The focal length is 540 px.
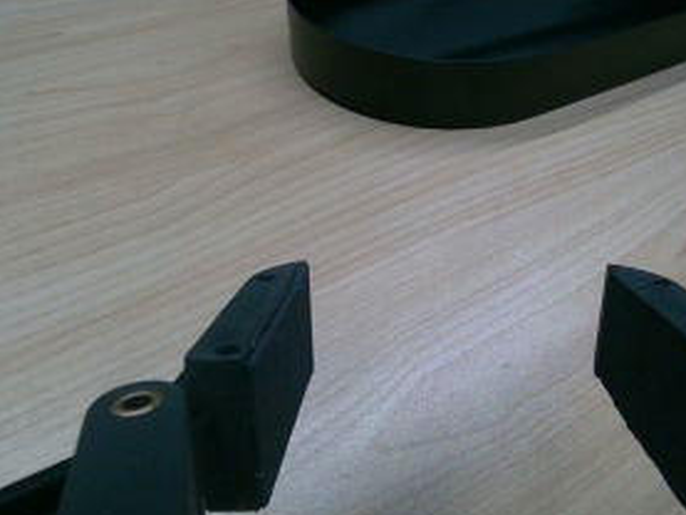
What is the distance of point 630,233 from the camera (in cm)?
18.2

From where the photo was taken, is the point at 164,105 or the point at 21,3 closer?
the point at 164,105

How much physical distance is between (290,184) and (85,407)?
102mm

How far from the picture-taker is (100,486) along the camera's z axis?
5.7 centimetres

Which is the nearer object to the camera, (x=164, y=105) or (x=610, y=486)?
(x=610, y=486)

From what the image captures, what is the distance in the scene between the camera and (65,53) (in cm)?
28.6

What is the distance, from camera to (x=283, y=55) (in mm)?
279

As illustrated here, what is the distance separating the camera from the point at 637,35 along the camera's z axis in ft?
0.772

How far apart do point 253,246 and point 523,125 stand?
0.130m

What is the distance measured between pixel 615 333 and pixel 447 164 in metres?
0.135

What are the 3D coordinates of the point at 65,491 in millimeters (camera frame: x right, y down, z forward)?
(-28, 24, 57)

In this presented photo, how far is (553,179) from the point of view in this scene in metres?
0.205

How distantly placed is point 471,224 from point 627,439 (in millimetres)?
88

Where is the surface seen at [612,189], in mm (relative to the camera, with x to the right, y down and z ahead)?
(105, -27, 199)

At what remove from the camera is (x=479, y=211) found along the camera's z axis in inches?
7.63

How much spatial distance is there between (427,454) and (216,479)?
73mm

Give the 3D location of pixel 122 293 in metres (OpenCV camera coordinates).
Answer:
(-0.068, 0.011, 0.176)

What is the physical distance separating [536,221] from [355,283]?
71 mm

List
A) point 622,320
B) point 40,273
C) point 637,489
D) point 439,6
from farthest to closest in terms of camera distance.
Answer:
1. point 439,6
2. point 40,273
3. point 637,489
4. point 622,320

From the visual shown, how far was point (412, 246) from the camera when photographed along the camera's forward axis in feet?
0.603

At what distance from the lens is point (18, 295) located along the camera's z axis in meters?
0.177

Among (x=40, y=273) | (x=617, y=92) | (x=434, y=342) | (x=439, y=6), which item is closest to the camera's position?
(x=434, y=342)
